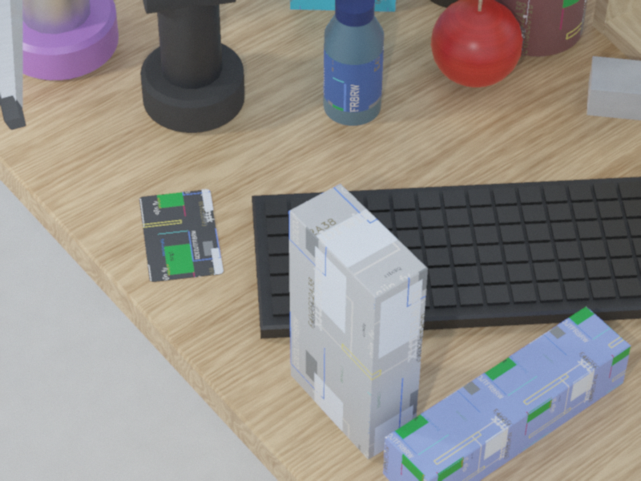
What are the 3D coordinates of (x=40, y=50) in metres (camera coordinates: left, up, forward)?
(0.221, 0.150, 1.429)

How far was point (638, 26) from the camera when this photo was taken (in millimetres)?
1480

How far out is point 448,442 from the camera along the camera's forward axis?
45.88 inches

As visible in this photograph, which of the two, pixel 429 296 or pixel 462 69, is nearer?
pixel 429 296

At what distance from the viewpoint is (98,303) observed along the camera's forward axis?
8.009 ft

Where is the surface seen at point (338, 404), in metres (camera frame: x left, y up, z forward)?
(-0.012, -0.109, 1.207)

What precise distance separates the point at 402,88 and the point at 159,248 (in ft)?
0.833

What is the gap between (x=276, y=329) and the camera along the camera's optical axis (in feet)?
4.159

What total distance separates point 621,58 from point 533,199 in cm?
19.6

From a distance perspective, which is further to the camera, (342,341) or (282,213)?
(282,213)

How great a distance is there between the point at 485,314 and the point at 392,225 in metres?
0.106

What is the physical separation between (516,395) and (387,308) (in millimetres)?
142

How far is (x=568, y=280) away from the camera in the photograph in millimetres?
1296

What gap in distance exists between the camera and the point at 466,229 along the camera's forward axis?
1.325m

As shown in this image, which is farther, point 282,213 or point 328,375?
point 282,213

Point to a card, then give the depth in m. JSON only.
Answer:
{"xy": [180, 236], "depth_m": 1.341}

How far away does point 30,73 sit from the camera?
1.448 meters

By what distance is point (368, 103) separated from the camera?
1408 mm
